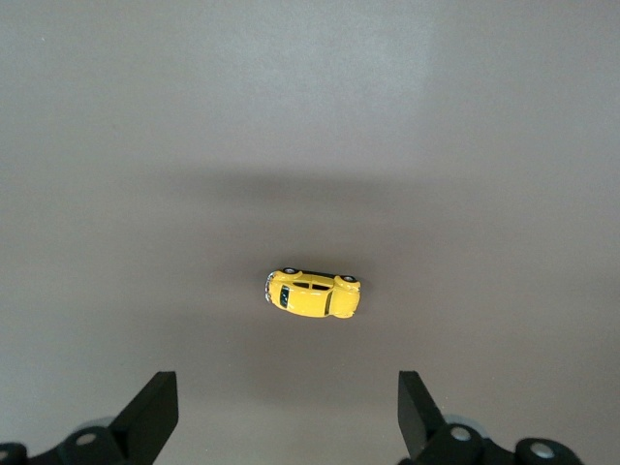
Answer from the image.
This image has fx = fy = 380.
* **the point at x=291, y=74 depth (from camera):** 15 inches
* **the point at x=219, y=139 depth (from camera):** 16 inches
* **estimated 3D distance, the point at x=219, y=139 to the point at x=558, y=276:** 17 inches
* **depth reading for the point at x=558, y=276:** 17 inches
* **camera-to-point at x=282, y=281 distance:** 17 inches
